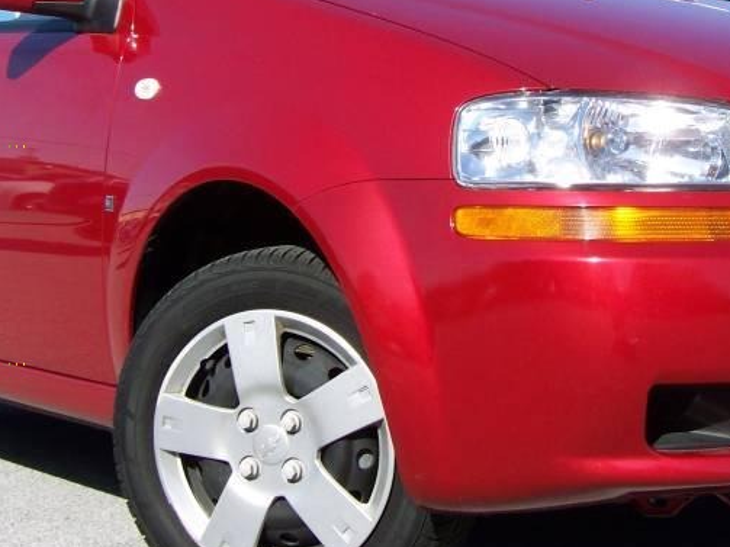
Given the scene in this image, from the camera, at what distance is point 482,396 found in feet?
8.04

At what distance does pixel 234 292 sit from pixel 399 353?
45cm

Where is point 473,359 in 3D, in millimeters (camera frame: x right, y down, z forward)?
(169, 133, 2441)

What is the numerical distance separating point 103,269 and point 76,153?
26cm

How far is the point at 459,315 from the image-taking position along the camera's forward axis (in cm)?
244

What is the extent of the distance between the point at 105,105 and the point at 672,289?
135cm

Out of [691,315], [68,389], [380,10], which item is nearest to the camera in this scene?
[691,315]

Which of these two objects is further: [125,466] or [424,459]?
[125,466]

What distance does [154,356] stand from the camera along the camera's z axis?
2.95m

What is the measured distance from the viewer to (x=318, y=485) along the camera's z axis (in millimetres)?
2739

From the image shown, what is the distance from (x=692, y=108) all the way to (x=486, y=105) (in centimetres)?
34

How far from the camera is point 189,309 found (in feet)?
9.52

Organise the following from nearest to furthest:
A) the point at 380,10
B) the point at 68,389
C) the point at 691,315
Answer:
the point at 691,315 < the point at 380,10 < the point at 68,389

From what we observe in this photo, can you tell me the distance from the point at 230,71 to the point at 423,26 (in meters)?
0.40

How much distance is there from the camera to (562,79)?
254cm

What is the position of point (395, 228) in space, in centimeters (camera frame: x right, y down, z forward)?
(5, -7, 251)

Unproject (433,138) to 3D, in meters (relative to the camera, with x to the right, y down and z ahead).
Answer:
(0.11, -0.22, 2.53)

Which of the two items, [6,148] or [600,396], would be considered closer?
[600,396]

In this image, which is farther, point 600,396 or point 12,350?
point 12,350

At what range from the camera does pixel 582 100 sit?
251 centimetres

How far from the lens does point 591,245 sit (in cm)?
239

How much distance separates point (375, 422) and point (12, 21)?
5.11 feet

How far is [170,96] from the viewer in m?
3.04
